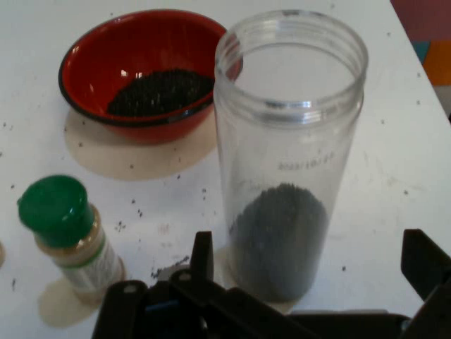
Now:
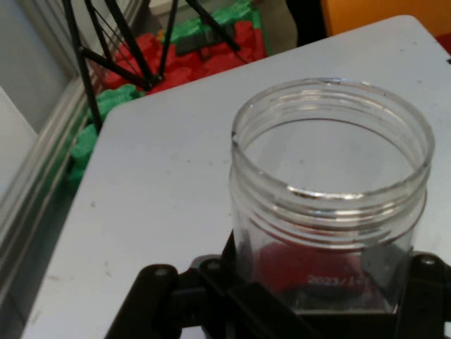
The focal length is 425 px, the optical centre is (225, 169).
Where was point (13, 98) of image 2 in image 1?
out of view
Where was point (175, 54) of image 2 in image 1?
out of view
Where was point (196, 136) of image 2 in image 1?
out of view
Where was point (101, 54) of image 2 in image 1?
out of view
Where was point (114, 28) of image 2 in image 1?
out of view
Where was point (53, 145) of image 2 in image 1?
out of view
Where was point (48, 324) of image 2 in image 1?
out of view
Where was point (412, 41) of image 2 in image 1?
out of view
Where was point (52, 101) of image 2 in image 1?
out of view
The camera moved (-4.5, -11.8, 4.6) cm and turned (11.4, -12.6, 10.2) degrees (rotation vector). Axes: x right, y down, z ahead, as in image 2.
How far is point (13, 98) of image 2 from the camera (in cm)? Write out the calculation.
In image 1: out of view, so can't triangulate
Estimated depth ≈ 87.6 cm
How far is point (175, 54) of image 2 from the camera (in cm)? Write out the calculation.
In image 1: out of view, so can't triangulate
Estimated depth ≈ 105.8 cm
